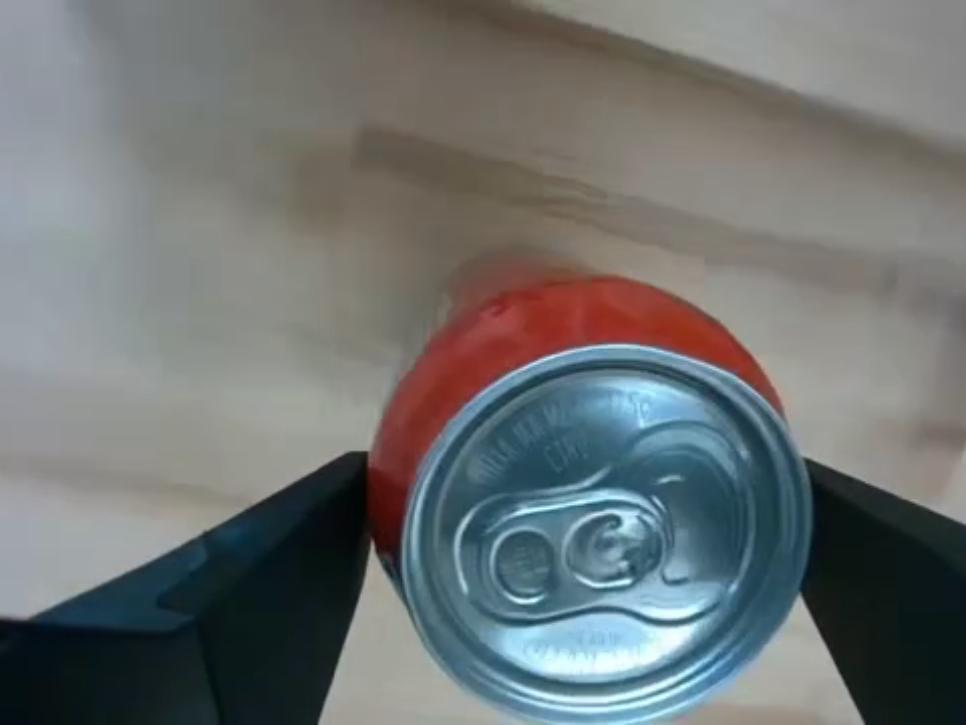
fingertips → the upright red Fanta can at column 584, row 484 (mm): 19
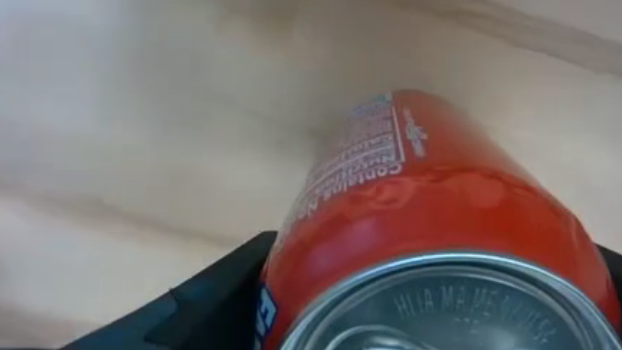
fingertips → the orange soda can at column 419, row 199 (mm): 36
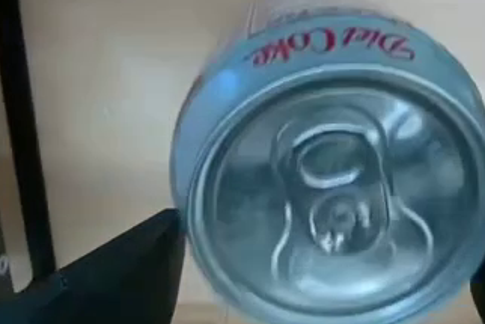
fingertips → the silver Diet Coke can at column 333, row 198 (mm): 22
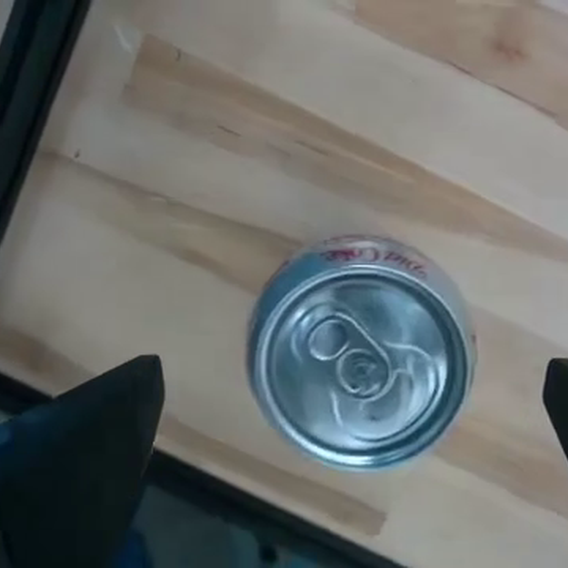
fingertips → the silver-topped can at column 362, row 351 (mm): 19
